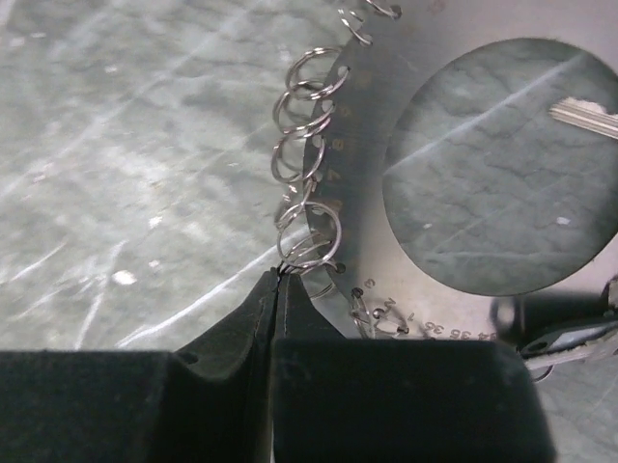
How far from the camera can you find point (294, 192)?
0.157 meters

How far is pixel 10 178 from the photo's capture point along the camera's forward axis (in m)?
0.164

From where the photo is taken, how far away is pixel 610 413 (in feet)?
0.567

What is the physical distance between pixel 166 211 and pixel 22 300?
80 millimetres

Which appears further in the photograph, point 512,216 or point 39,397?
point 512,216

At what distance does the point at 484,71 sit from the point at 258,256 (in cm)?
10.4

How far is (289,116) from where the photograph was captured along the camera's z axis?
5.91 inches

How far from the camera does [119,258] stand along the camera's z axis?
17.0 centimetres

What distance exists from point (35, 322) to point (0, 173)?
0.066 meters

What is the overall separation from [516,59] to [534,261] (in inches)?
2.87

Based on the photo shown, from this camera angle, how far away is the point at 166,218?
0.537 feet

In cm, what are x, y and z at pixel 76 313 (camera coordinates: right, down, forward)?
(-10.1, 3.6, 17.8)

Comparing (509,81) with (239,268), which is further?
(239,268)

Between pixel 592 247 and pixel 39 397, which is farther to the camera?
pixel 592 247

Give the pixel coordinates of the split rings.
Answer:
(308,193)

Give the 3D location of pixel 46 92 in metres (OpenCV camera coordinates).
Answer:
(-0.099, -0.053, 0.154)

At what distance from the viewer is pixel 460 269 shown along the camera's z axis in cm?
16.1

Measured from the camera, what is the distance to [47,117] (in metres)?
0.156
